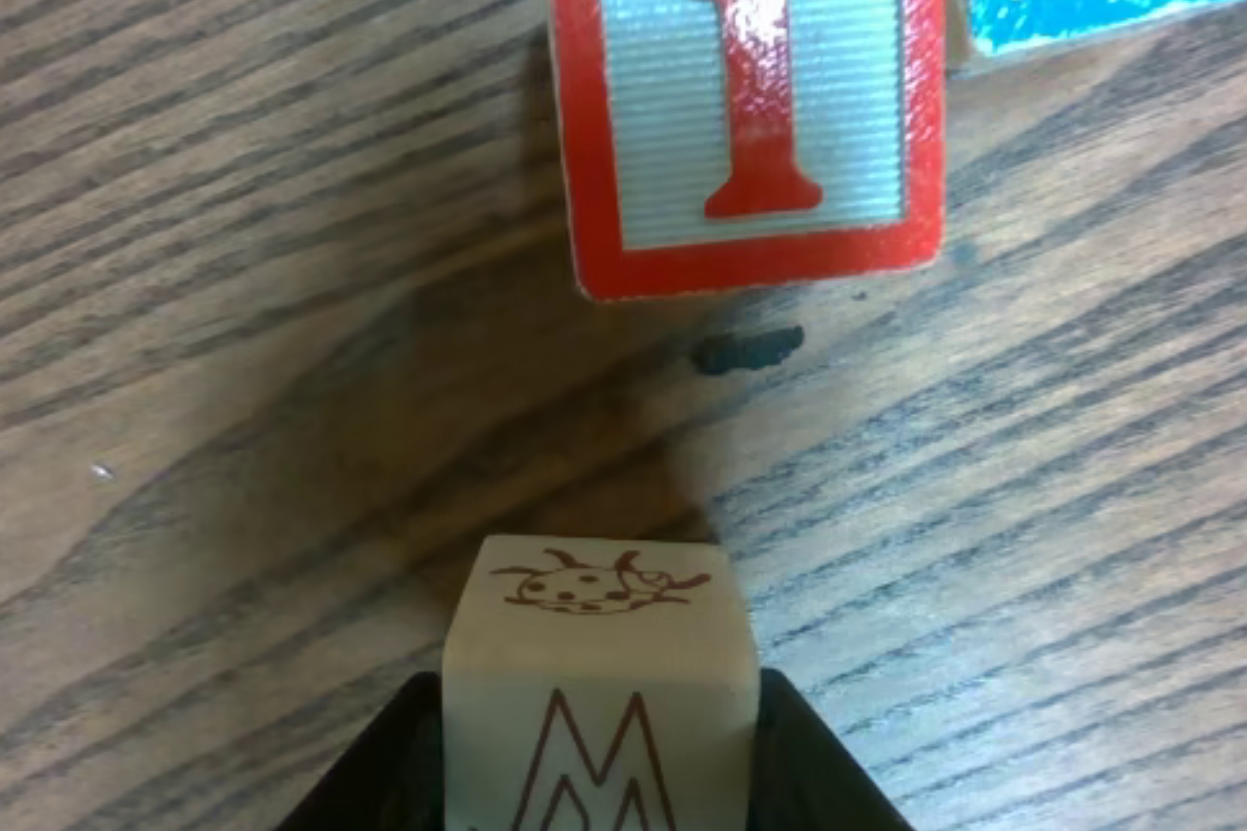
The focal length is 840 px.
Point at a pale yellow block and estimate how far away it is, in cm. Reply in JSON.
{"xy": [600, 652], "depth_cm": 8.1}
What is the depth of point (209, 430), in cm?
10.5
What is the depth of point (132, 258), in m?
0.10
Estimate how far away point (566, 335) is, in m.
0.10
